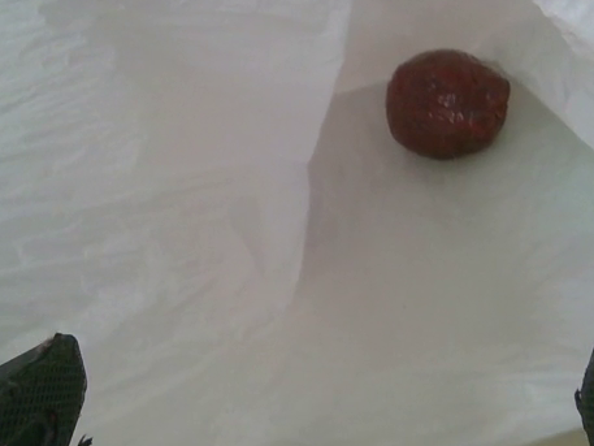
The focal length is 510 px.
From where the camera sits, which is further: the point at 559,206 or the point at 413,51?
the point at 413,51

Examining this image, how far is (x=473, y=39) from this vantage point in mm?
409

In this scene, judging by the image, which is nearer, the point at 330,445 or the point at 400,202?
the point at 330,445

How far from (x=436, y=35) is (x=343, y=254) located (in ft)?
0.686

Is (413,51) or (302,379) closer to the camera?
(302,379)

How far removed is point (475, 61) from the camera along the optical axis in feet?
1.096

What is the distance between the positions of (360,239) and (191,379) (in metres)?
0.144

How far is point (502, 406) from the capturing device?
286 millimetres

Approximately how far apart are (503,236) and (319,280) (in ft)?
0.412

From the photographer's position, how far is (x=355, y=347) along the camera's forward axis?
32.3cm

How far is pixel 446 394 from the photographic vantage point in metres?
0.297

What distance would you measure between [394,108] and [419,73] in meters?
0.030

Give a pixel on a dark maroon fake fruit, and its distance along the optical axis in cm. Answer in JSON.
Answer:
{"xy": [449, 103], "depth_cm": 32.3}

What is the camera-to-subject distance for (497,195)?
0.342 metres

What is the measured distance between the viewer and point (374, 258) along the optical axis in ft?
1.137

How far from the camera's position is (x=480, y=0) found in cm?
40.5

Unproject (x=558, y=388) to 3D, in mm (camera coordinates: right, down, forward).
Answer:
(146, 92, 282)

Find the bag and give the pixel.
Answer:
(139, 144)

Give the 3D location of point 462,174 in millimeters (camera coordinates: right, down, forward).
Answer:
(118, -34, 356)
